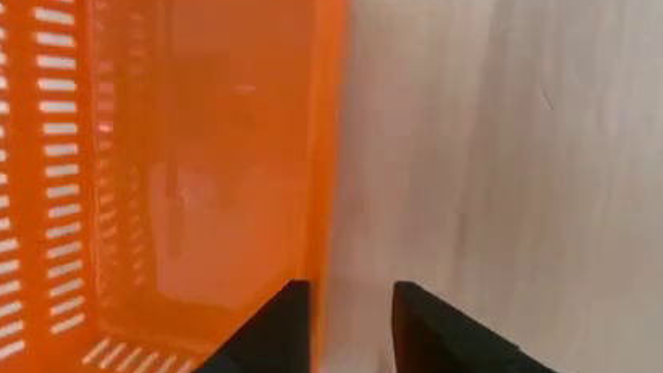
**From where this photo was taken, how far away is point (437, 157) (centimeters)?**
~15.4cm

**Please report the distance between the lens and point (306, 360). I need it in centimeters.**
~8.4cm

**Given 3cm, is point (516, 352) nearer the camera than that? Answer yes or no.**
no

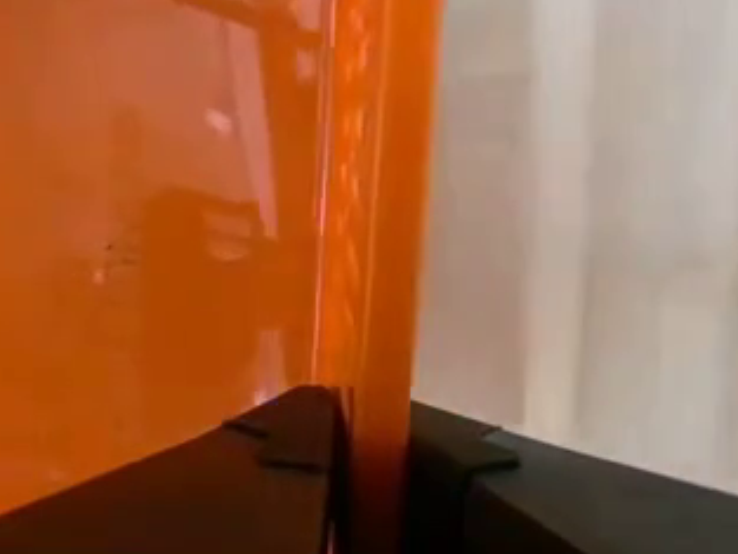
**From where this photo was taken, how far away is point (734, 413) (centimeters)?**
~18.4cm

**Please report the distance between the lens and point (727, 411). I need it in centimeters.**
~18.4cm

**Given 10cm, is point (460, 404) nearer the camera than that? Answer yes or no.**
no

